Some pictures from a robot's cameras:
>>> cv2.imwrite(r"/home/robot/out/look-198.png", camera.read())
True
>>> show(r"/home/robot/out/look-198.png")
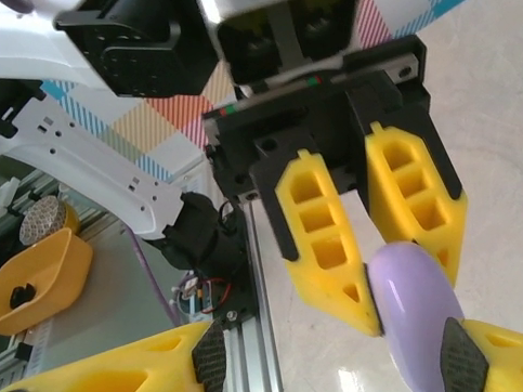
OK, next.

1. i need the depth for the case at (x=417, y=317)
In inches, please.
4.6 in.
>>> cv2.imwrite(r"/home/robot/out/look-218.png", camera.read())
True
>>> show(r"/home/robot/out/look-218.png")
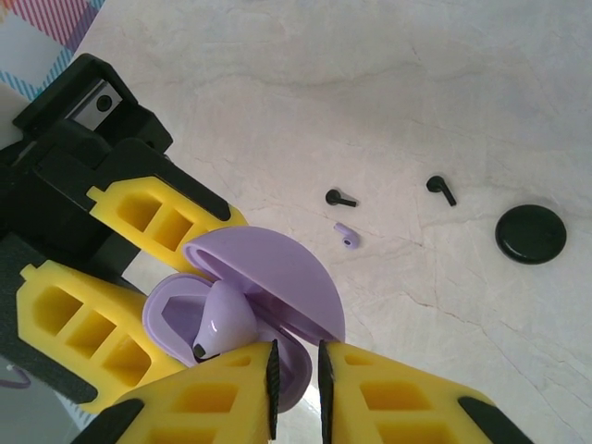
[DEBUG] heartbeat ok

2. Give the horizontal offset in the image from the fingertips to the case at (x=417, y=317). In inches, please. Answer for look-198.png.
0.9 in right.
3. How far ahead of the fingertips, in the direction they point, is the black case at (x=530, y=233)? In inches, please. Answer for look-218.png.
7.4 in.
